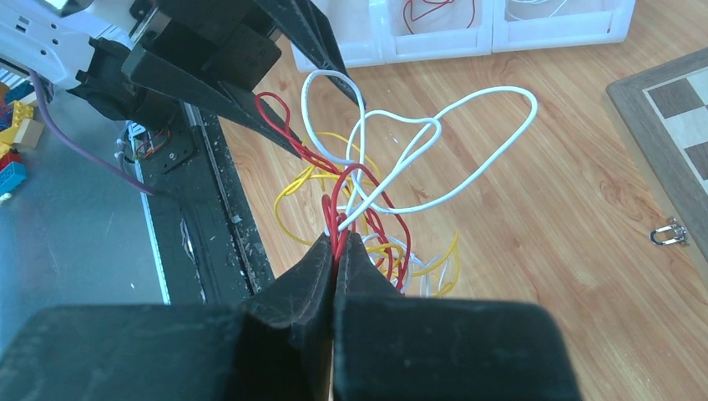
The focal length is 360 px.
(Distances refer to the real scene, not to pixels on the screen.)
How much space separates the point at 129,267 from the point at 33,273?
22.9cm

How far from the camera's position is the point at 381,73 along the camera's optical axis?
46.5 centimetres

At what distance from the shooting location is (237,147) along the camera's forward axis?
0.519 m

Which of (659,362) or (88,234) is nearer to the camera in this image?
(659,362)

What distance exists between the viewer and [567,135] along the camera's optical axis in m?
0.365

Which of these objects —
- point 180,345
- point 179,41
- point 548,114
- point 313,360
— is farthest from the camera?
point 548,114

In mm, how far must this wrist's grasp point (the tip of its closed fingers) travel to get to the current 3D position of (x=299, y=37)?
133

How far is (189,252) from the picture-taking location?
0.491 metres

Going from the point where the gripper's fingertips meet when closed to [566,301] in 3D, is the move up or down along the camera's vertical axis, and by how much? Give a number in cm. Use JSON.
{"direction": "down", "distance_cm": 7.6}

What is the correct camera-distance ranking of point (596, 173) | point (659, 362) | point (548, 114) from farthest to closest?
point (548, 114) > point (596, 173) > point (659, 362)

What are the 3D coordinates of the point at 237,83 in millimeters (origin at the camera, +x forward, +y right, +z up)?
(255, -81, 82)

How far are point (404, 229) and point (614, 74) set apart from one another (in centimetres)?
26.8

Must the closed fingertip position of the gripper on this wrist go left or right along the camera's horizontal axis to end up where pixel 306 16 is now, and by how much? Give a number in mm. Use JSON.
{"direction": "left", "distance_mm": 22}

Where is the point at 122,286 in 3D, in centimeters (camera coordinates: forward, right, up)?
(52.3, -33.6, -12.9)

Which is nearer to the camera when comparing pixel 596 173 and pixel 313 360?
pixel 313 360

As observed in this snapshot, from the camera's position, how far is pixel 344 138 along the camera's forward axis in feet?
1.496

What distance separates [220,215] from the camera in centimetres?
49.7

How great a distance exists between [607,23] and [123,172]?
0.670m

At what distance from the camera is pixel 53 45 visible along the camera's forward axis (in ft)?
1.341

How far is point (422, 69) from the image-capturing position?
445mm

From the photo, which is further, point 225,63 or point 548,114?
point 548,114

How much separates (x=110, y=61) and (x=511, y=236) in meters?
0.529

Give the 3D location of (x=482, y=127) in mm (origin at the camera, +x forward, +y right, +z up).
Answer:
(399, 147, 79)

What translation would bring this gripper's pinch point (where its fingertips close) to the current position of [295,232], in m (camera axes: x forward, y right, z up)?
(0.299, -0.062, -0.025)

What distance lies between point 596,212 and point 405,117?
22.4 centimetres

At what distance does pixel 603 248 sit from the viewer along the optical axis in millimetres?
327

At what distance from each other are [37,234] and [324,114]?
0.568 meters
